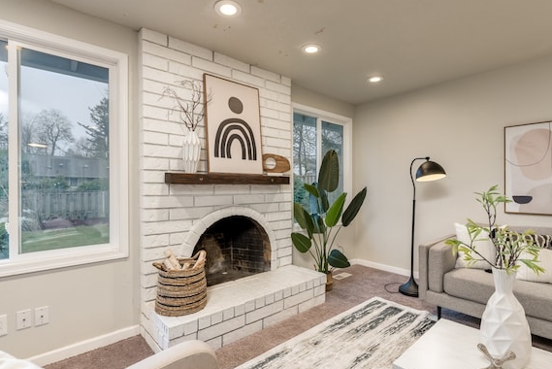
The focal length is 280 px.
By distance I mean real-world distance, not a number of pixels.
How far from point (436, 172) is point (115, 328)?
10.8 feet

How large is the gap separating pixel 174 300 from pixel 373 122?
3378 millimetres

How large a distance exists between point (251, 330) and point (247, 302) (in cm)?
24

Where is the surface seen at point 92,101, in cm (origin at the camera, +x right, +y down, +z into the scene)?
(-142, -64, 222)

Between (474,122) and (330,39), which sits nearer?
(330,39)

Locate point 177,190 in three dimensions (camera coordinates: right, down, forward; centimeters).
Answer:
(-82, 5, 237)

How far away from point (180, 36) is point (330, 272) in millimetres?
2817

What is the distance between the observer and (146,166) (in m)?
2.21

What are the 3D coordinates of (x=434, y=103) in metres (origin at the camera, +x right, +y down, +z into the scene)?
(1.94, -0.99, 3.35)

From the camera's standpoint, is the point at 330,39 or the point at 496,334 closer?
the point at 496,334

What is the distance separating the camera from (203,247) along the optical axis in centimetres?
294

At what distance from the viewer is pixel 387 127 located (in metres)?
3.81

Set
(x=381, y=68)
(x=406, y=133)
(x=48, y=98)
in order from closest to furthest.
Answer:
(x=48, y=98), (x=381, y=68), (x=406, y=133)

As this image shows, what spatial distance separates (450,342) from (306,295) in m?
1.38

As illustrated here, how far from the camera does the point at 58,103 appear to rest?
6.85 ft

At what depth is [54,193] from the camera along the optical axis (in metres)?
2.07

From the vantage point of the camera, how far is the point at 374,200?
396 cm

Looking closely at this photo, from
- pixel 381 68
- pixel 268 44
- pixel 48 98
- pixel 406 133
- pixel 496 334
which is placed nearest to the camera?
pixel 496 334

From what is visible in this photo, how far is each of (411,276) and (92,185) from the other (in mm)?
3228

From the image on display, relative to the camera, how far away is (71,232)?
6.94ft

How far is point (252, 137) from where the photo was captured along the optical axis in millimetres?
2821

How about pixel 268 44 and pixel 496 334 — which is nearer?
pixel 496 334

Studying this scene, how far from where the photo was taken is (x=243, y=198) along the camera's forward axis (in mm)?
2811
